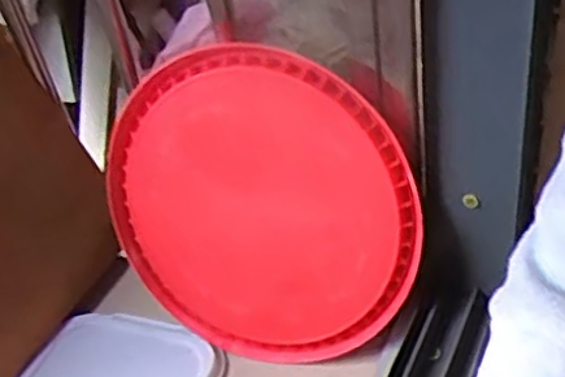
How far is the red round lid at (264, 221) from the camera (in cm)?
75.6
